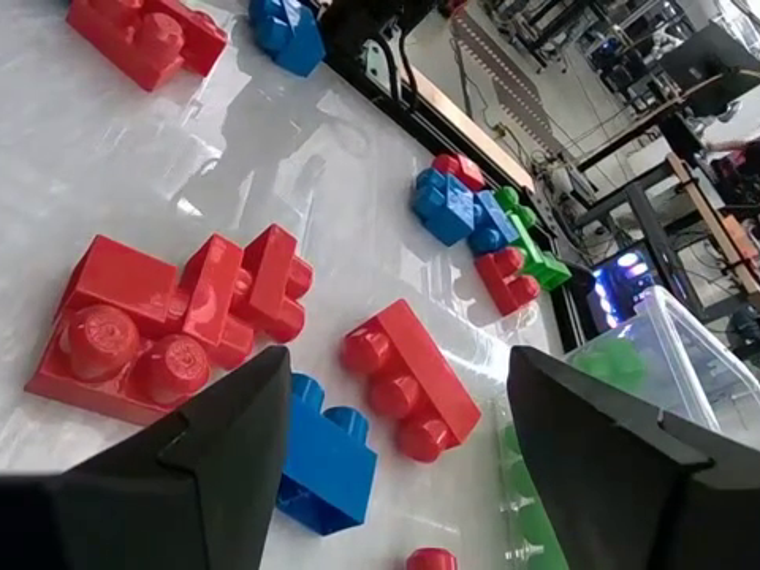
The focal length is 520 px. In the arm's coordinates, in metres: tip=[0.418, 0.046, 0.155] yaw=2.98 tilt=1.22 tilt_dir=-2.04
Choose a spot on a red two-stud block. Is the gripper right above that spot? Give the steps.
Red two-stud block: pixel (404, 377)
Spot straight below the gripper: (124, 548)
Offset right in the picture ≈ 0.128 m
Offset up in the picture ≈ 0.115 m
Picture right, in the arm's axes = (cos(yaw), sin(yaw)) = (cos(2.98), sin(2.98)) = (-0.987, 0.161)
Picture up, in the arm's axes = (-sin(yaw), cos(yaw)) = (-0.161, -0.987)
Move = offset right · picture right + offset up · picture up = 0.128 · (-0.987, 0.161) + 0.115 · (-0.161, -0.987) = (-0.145, -0.093) m
New position = tip + move = (0.418, 0.046) + (-0.145, -0.093) = (0.273, -0.047) m
Distance to move = √((-0.145)² + (-0.093)²) = 0.172 m
Lined up (within 0.02 m)? 0.172 ≥ 0.02, so no
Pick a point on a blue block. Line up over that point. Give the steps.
Blue block: pixel (320, 452)
Spot straight below the gripper: (124, 548)
Offset right in the picture ≈ 0.066 m
Offset up in the picture ≈ 0.047 m
Picture right, in the arm's axes = (cos(yaw), sin(yaw)) = (cos(2.98), sin(2.98)) = (-0.987, 0.161)
Picture up, in the arm's axes = (-sin(yaw), cos(yaw)) = (-0.161, -0.987)
Move = offset right · picture right + offset up · picture up = 0.066 · (-0.987, 0.161) + 0.047 · (-0.161, -0.987) = (-0.073, -0.036) m
New position = tip + move = (0.418, 0.046) + (-0.073, -0.036) = (0.345, 0.010) m
Distance to move = √((-0.073)² + (-0.036)²) = 0.081 m
Lined up before the move (within 0.02 m)? 0.081 ≥ 0.02, so no
